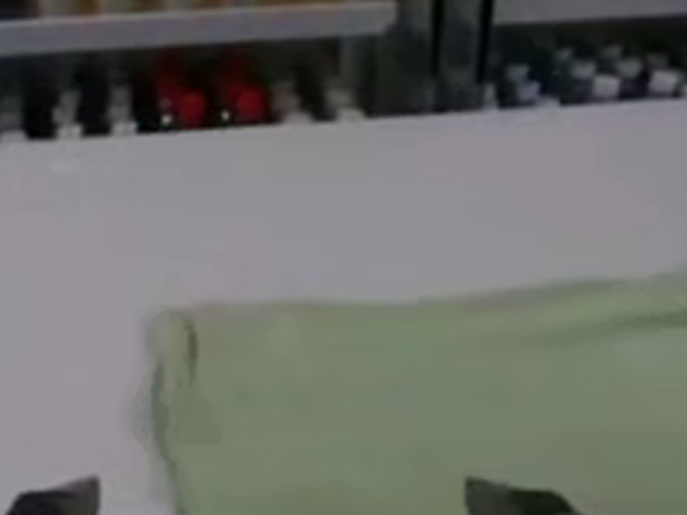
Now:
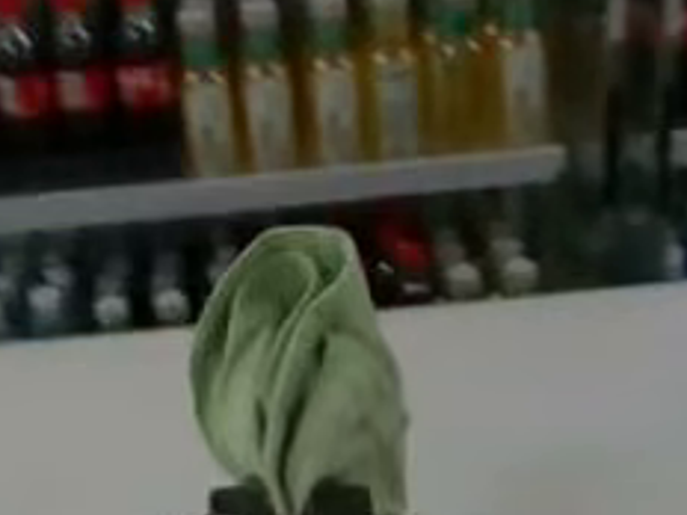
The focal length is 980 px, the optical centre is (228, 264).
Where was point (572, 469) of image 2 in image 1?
[374, 260]
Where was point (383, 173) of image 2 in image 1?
[224, 19]
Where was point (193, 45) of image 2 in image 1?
out of view
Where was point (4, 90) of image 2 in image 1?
out of view
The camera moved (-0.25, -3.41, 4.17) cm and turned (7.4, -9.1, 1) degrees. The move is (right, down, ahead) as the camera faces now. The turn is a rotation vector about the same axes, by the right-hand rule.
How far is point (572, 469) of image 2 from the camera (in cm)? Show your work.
Same point in image 1: (374, 260)
Lens distortion: small
Without the rotation = (374, 260) rotated by (-7.4, 9.1, -1) degrees = (541, 386)
Disparity in y = 386 - 469 = -83 px
Pixels from centre = 386 - 264 = 122 px
Depth = (focal length × move down - pixels from centre × move ahead) / disparity = (980 × (-3.41) - 122 × 4.17) / (-83) = (-3341.8 - 508.74) / (-83) = -3850.54 / (-83) = 46.4 cm
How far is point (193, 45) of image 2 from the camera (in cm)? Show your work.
Same point in image 1: out of view, so can't triangulate
Depth by eye ≈ 110.1 cm
